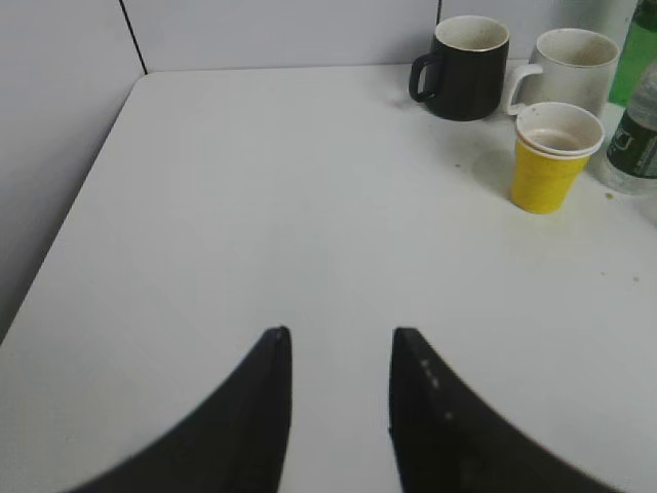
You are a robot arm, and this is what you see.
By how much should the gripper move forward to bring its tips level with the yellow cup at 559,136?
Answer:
Around 36.5 centimeters forward.
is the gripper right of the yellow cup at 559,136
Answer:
nope
